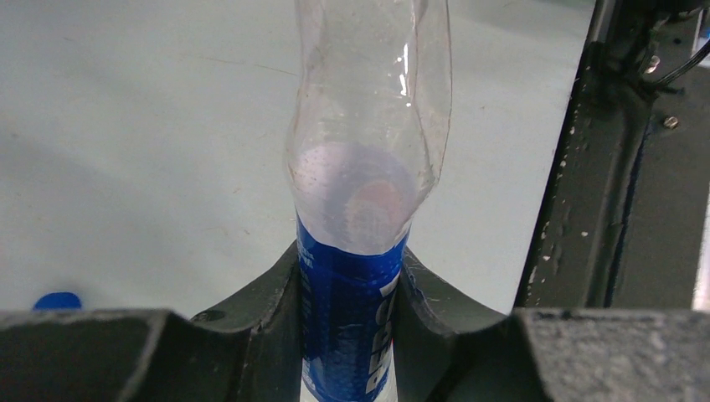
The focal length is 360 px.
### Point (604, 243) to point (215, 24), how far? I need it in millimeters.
roughly 400 millimeters

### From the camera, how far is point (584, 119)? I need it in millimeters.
roughly 316 millimeters

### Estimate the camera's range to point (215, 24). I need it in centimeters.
roughly 35 centimeters

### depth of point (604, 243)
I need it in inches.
roughly 11 inches

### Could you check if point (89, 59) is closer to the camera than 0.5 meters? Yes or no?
yes

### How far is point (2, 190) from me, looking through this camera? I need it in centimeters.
roughly 31 centimeters

